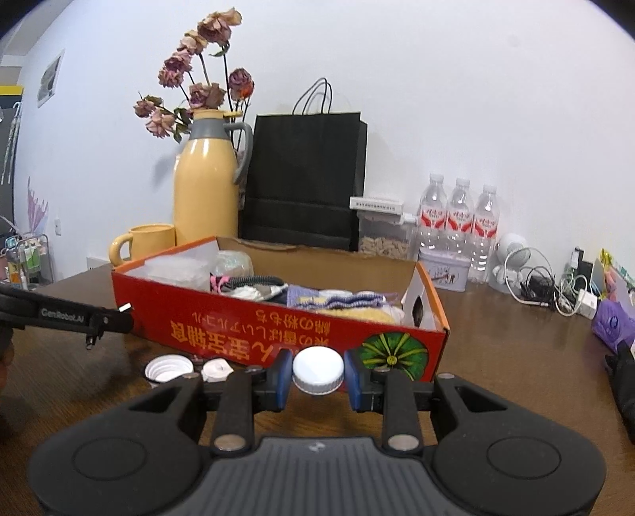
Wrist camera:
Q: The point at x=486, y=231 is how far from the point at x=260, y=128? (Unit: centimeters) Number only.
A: 54.8
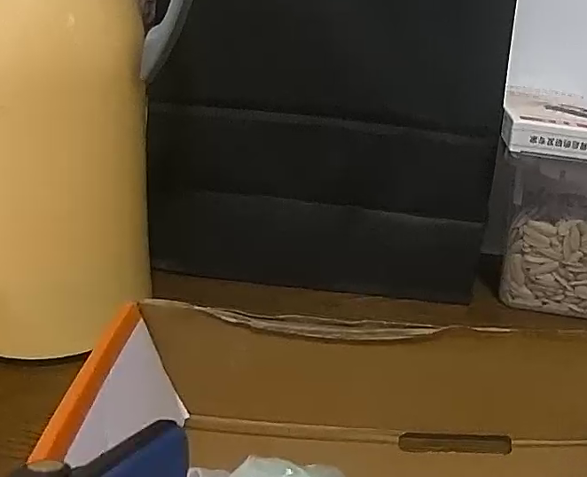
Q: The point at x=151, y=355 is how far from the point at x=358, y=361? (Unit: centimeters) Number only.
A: 9.8
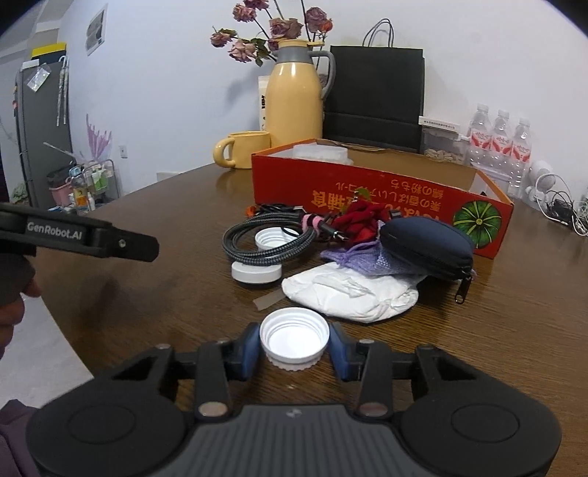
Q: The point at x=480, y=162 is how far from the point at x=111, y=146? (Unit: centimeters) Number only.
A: 196.1
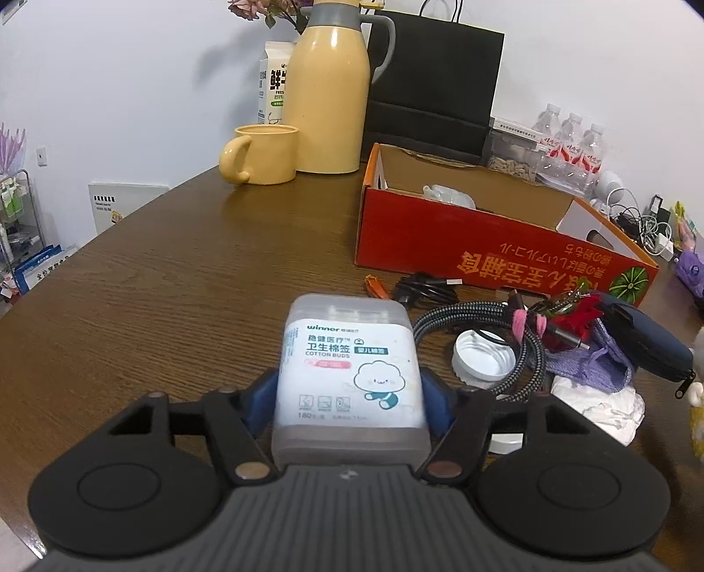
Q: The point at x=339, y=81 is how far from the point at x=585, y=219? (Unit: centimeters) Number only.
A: 41.7
